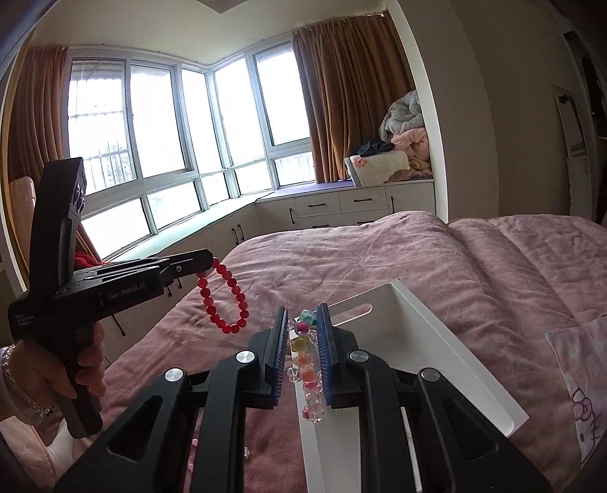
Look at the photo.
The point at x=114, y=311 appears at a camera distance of 3.8 inches.
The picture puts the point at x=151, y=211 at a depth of 63.0 inches.
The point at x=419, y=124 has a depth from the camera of 53.7 inches.
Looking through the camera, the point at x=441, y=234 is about 22.4 inches away.
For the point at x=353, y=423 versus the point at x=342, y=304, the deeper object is the point at x=342, y=304.
